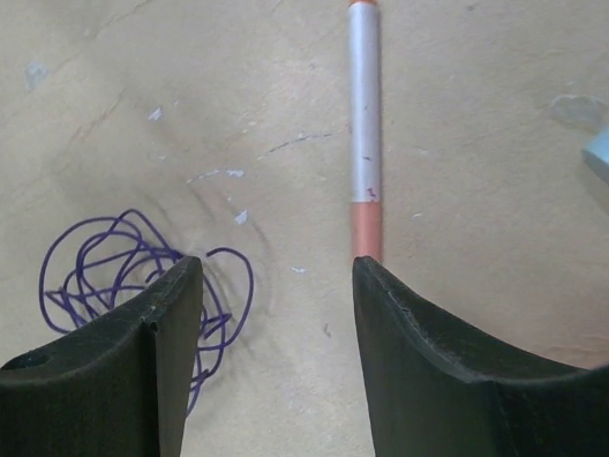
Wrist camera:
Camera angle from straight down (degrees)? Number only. 15
